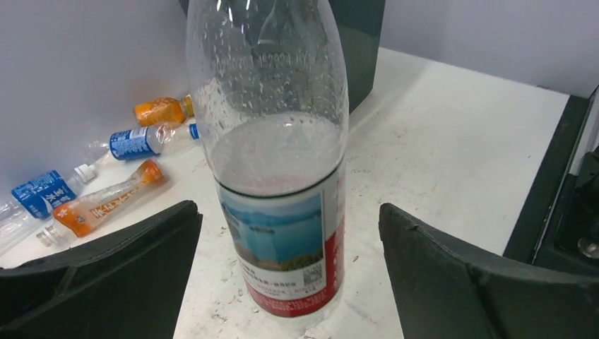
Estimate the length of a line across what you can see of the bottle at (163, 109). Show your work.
Physical size ~ 4.9 cm
Edges: (162, 97), (165, 120)
Size in the image = sqrt((165 - 162)**2 + (120 - 97)**2) = 23 px
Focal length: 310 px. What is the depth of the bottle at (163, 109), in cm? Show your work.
Distance = focal length * physical size / size in the image = 310 * 4.9 / 23 = 66.0 cm
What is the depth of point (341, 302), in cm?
39.5
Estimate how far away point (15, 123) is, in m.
0.494
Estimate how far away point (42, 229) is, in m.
0.527
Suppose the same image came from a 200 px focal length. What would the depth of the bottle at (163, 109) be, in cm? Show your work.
Distance = focal length * physical size / size in the image = 200 * 4.9 / 23 = 42.6 cm
